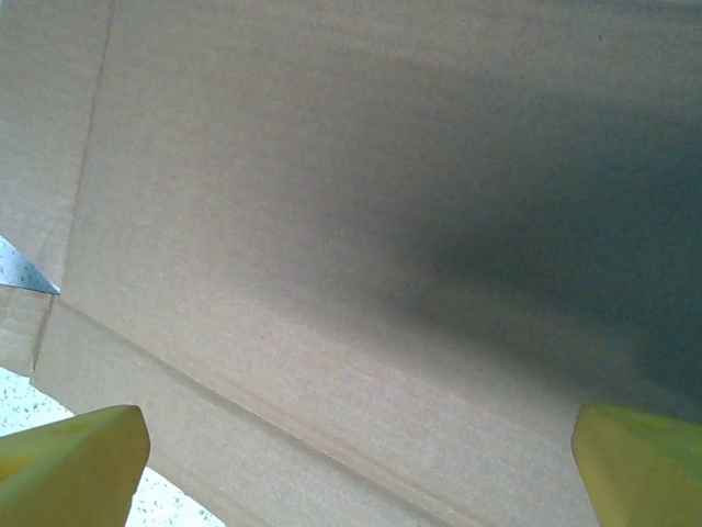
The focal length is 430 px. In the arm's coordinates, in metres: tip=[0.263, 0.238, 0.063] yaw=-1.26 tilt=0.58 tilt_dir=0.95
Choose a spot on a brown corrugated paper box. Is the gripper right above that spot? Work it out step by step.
Brown corrugated paper box: pixel (332, 227)
Where the gripper would land: (415, 372)
Error right in the image ≈ -0.028 m
Error up in the image ≈ 0.049 m
Image right, in the arm's axes = (cos(yaw), sin(yaw)) = (cos(-1.26), sin(-1.26)) = (0.306, -0.952)
Image up, in the arm's axes = (-sin(yaw), cos(yaw)) = (0.952, 0.306)
Move = error right × image right + error up × image up = -0.028 × (0.306, -0.952) + 0.049 × (0.952, 0.306) = (0.038, 0.042) m
New position = tip + move = (0.263, 0.238) + (0.038, 0.042) = (0.301, 0.280) m
Length of the move = √(0.038² + 0.042²) = 0.057 m
Lined up (within 0.02 m)? 0.057 ≥ 0.02, so no
